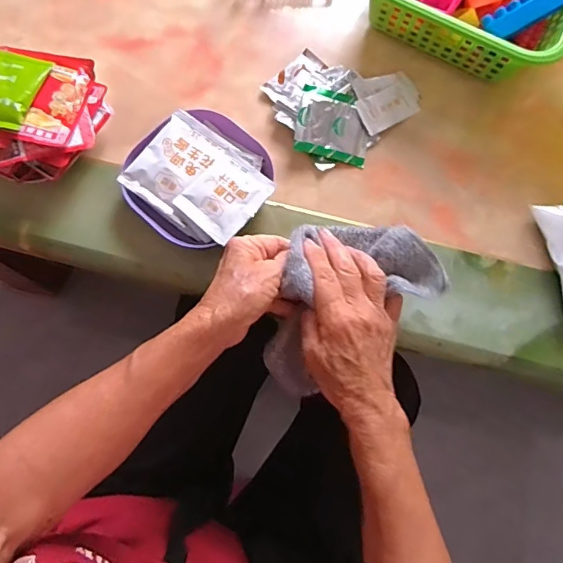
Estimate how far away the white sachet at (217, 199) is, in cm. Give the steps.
Edges: (254, 165), (193, 227)
Real span: about 8.1 cm
Apparent span = sqrt((254 - 193)^2 + (227 - 165)^2) = 87 px
Focal length: about 480 px
Distance = focal length * real span / apparent span = 480 * 8.1 / 87 = 44.7 cm
